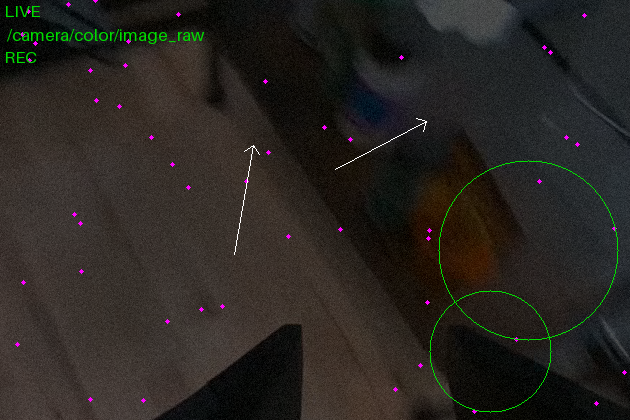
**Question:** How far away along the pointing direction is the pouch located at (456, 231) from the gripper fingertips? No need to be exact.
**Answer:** 22cm.

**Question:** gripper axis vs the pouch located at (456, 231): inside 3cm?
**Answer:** No.

